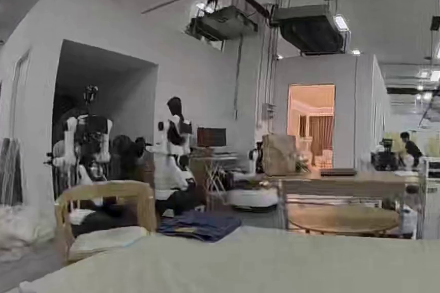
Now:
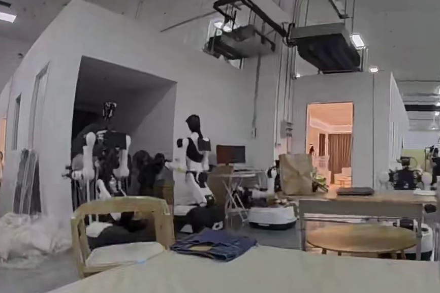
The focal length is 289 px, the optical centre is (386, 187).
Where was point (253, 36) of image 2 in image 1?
[235, 18]
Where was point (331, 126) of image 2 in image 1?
[312, 108]
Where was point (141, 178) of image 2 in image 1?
[122, 163]
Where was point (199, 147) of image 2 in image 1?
[181, 130]
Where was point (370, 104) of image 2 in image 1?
[352, 86]
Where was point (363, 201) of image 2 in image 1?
[346, 181]
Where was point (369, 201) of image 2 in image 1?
[352, 182]
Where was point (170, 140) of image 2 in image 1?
[152, 123]
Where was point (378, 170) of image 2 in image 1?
[359, 152]
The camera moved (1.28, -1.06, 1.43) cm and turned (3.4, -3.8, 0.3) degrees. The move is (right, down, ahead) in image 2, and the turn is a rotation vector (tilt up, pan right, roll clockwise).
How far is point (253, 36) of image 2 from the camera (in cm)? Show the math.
Match in image 1: (235, 18)
Lens distortion: too large to triangulate
Depth by eye ≈ 472.2 cm
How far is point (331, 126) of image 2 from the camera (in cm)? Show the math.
Match in image 1: (312, 108)
Lens distortion: small
Without the rotation = (312, 108) rotated by (-3.4, 3.8, -0.3) degrees = (333, 127)
Disparity in x = 333 − 331 = 2 px, too small to triangulate
Depth by eye ≈ 713.8 cm
